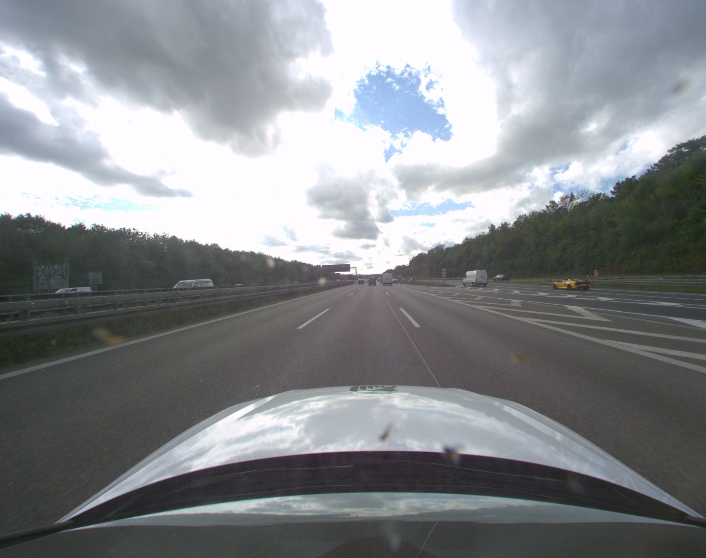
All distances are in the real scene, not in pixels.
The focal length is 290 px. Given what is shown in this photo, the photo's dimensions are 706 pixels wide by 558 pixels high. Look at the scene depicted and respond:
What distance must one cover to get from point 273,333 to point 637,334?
31.7 feet

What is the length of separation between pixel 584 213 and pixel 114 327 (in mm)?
80089

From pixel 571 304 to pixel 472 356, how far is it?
13.3m

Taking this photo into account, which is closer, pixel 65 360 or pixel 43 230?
pixel 65 360

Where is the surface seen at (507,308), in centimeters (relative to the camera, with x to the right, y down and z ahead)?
(743, 140, 1339)

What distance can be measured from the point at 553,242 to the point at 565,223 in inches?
330

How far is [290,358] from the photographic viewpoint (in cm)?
579

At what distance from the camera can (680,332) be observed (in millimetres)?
7029

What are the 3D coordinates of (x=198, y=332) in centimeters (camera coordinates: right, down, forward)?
(-469, 160, 911)

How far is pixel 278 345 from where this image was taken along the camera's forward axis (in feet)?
22.5

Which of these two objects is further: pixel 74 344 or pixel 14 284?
pixel 14 284

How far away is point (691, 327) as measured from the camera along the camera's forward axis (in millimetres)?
7811

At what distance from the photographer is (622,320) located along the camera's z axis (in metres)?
9.19

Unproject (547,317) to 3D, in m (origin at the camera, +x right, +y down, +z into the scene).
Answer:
(7.21, 1.41, 10.23)

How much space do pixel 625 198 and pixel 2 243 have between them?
110315 mm

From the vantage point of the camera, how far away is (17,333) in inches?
256

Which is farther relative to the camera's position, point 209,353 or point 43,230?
point 43,230

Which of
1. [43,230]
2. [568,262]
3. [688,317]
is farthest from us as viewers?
[43,230]

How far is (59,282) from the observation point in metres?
44.4

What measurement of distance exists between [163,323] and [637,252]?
58751mm

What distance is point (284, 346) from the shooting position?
22.2 ft

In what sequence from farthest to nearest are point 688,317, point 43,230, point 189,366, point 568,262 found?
point 43,230 → point 568,262 → point 688,317 → point 189,366

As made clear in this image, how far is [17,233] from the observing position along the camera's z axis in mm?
61615
